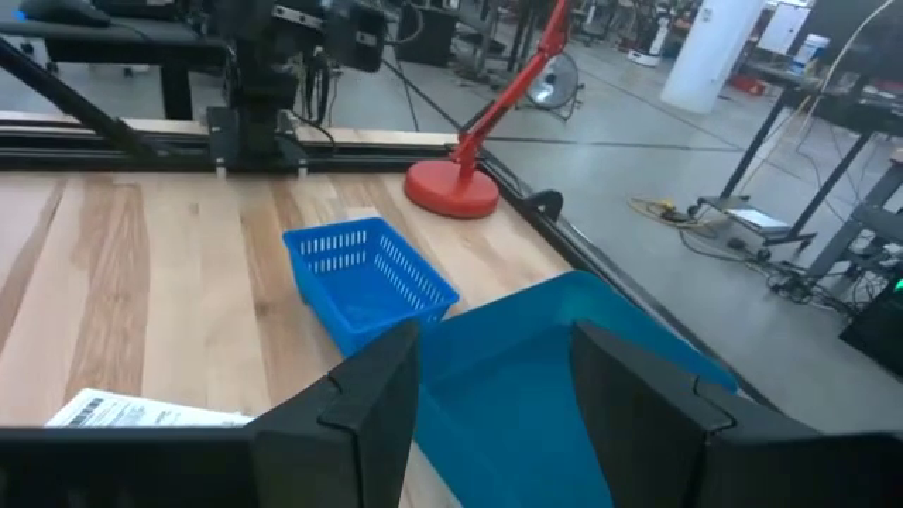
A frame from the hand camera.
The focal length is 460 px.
Is the basket at (368, 280) on the left or right of the gripper as seen in the photo? left
Is the teal bin at (543, 381) on the left or right of the gripper as seen in the photo? right
Which direction, up or down in its own view, must the hand go to point right at the teal bin at (543, 381)? down
how much further forward from the gripper tips to the teal bin at (543, 381)
Give it in cm. Just the number. 27.5
How far does the TCP still need to travel forward to reach the level of the basket at (368, 280), in cm? Just the number. 36.8
